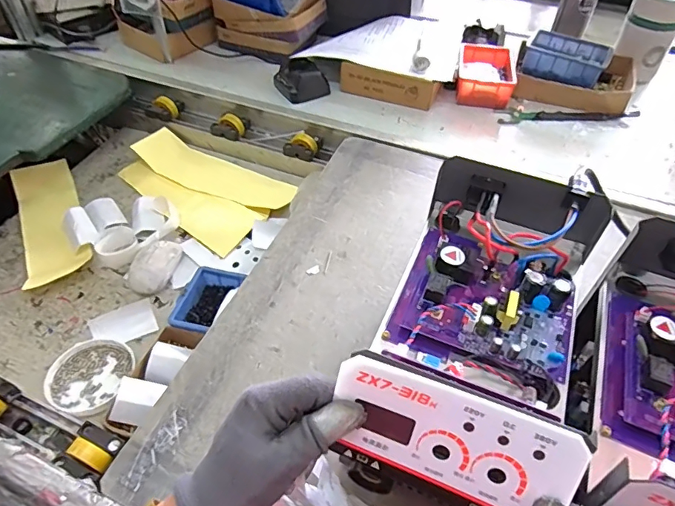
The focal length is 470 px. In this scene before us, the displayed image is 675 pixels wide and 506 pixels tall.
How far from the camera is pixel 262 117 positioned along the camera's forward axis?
0.857 m

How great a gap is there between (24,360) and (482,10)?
1.233 metres

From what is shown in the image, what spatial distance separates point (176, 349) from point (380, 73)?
1.879 ft

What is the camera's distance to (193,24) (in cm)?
91.7

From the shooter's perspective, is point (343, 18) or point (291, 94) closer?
point (291, 94)

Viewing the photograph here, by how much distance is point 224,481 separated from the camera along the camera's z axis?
0.916ft

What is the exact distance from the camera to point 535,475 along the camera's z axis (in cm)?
27.2

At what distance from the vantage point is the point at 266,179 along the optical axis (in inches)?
31.85

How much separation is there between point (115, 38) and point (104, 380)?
72.7 centimetres

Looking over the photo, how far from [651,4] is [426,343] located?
84.6 centimetres

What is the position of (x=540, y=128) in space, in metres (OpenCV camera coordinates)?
(0.345, -0.212, 0.802)

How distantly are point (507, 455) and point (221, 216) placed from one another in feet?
1.839

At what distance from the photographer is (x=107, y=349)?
0.589 metres

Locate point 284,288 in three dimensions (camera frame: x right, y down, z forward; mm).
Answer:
(-64, 43, 571)

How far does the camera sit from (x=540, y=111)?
2.682 ft

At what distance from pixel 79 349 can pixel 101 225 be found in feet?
0.729

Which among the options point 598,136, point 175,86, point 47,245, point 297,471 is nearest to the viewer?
point 297,471

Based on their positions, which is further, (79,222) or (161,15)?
(161,15)

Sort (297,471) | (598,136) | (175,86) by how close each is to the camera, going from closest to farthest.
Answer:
(297,471)
(598,136)
(175,86)

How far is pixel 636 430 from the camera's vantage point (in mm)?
324

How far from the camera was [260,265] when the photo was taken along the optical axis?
0.591 m

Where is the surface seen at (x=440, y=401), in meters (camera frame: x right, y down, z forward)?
(0.062, 0.088, 0.281)

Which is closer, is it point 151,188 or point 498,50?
point 151,188
